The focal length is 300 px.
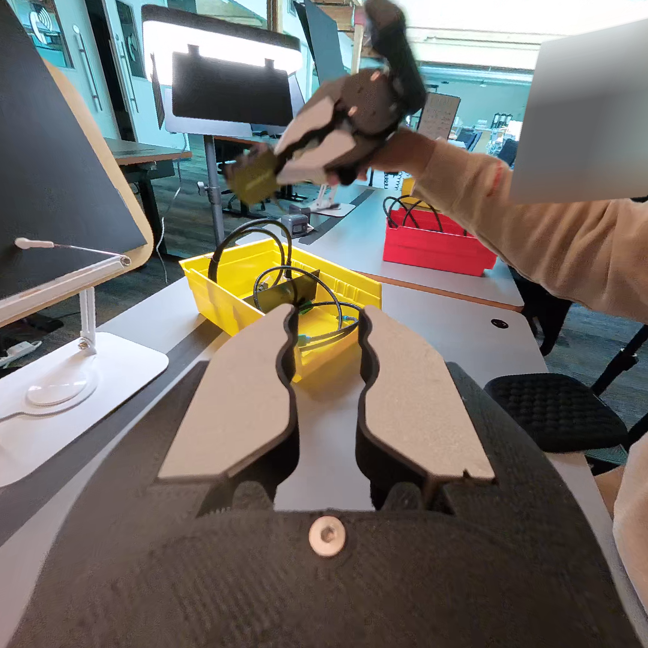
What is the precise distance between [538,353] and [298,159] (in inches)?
21.44

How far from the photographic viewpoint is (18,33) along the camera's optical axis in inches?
12.58

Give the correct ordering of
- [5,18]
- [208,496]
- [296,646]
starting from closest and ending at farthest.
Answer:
[296,646], [208,496], [5,18]

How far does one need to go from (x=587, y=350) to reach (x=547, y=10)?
18.100 ft

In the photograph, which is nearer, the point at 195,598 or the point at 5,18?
the point at 195,598

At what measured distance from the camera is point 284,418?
0.07 m

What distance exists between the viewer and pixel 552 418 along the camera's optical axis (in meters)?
0.41

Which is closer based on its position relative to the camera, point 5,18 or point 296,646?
point 296,646

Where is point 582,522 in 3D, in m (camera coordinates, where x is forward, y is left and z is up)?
(0.054, -0.048, -0.036)

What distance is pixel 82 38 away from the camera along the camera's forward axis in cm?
389.0

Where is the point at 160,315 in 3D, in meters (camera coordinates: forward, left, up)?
(0.565, 0.303, 0.015)

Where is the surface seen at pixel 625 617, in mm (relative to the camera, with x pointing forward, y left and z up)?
(44, -45, -44)

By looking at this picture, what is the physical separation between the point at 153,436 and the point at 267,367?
33mm

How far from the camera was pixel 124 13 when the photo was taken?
13.731ft

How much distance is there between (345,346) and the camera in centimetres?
49.2

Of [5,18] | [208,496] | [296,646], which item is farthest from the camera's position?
[5,18]

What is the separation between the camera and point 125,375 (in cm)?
43.2

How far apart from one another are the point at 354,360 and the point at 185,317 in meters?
0.32

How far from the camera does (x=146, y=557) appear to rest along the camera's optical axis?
47 millimetres

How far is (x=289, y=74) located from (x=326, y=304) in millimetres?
362

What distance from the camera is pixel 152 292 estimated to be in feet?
6.44
